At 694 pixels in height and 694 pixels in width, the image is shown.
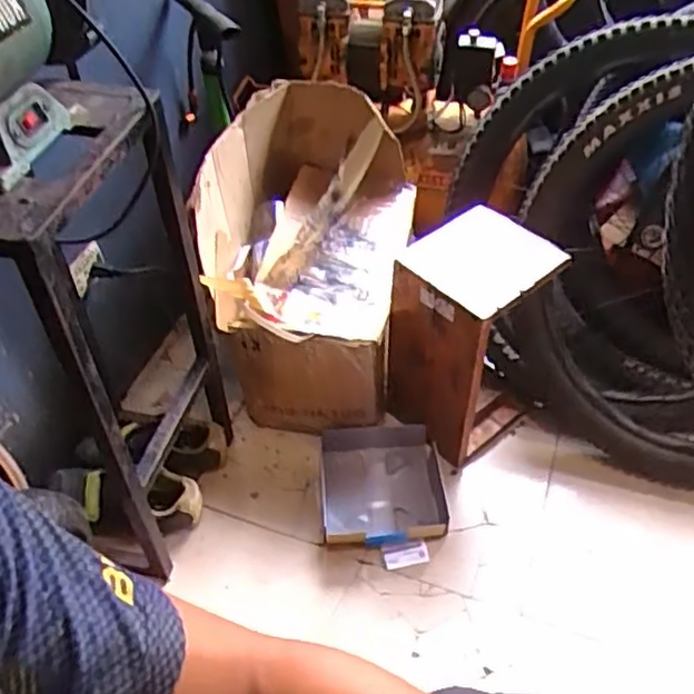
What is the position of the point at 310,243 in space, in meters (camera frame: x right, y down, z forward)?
(-0.061, -0.176, 1.211)

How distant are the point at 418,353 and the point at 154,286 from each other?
1.655ft

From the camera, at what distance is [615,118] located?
113.1cm

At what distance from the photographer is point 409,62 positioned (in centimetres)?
137.0

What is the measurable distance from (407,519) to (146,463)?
0.435 meters

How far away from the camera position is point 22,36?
0.662m

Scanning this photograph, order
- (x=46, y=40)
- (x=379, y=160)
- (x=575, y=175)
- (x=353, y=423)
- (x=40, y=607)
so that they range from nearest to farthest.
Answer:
(x=40, y=607), (x=46, y=40), (x=575, y=175), (x=353, y=423), (x=379, y=160)

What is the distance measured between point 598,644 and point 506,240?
649mm

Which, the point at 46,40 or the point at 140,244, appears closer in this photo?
the point at 46,40

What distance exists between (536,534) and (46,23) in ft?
3.447

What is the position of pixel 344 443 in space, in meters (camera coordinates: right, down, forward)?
(-0.005, 0.178, 1.325)

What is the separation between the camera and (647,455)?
50.82 inches

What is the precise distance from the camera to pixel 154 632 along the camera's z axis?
32.3 cm

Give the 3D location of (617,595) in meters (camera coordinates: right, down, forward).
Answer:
(0.443, 0.406, 1.171)

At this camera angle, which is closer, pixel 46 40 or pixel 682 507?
pixel 46 40

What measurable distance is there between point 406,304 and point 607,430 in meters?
0.479

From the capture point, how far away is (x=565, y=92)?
1245 millimetres

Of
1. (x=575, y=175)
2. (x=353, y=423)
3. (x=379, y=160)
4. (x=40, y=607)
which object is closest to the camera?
(x=40, y=607)

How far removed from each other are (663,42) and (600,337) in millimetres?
514

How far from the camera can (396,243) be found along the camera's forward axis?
132.1cm

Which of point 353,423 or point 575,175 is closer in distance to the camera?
point 575,175

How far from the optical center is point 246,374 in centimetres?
129.8

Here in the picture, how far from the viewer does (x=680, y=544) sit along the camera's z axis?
121.5 centimetres
